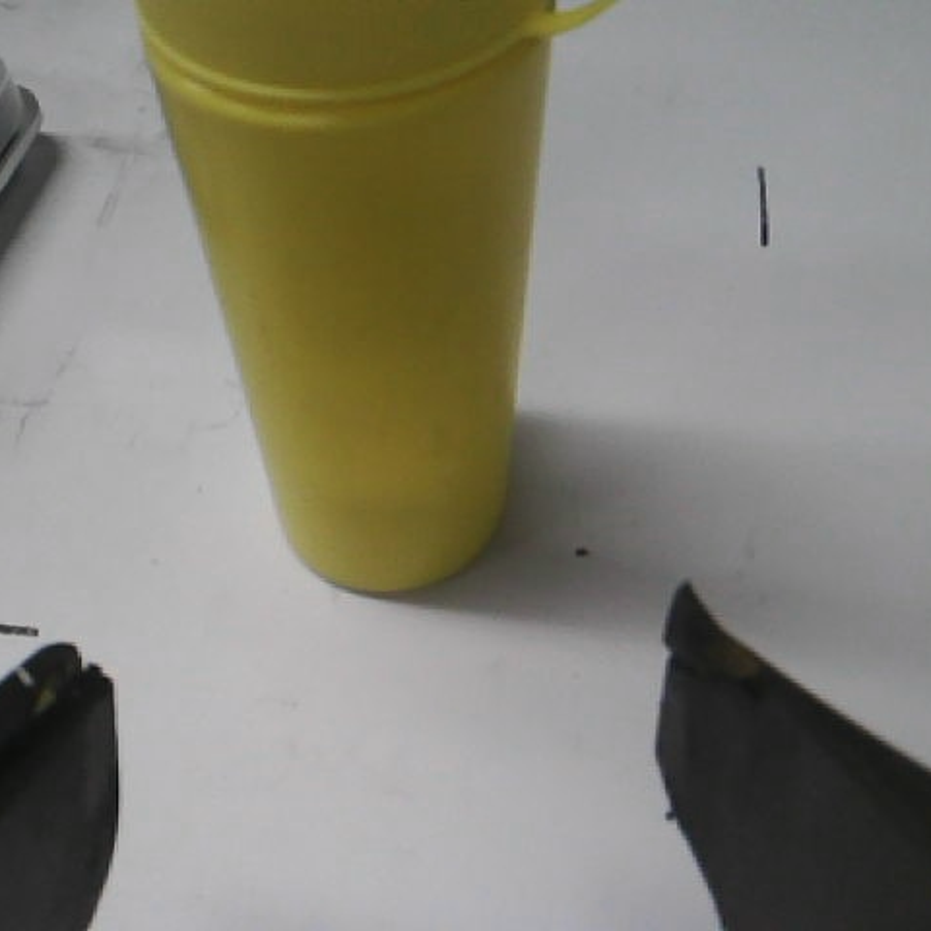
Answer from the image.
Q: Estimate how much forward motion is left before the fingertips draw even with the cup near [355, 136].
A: 4.0 centimeters
